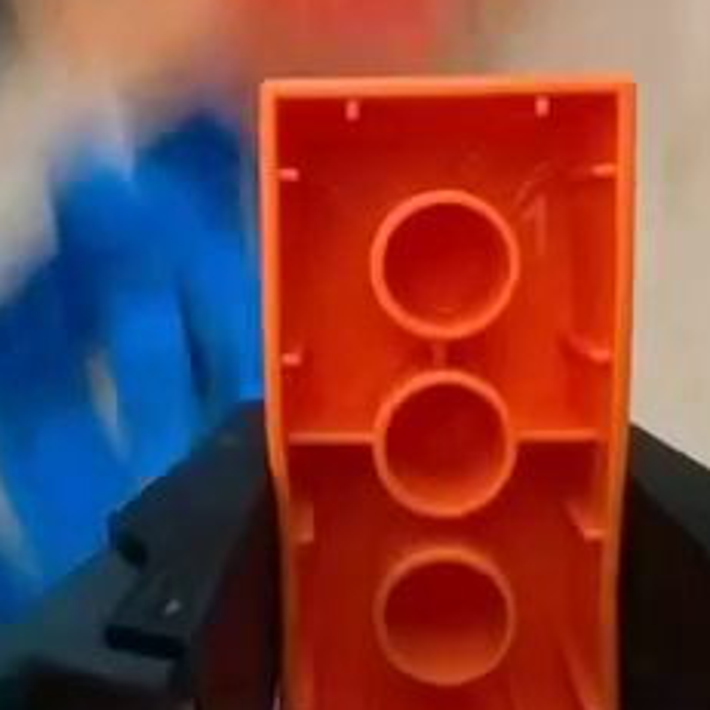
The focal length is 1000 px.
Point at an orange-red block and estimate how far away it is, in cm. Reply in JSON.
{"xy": [450, 355], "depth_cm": 8.9}
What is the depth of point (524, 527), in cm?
9.2
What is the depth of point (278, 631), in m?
0.09
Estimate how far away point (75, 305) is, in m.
0.28
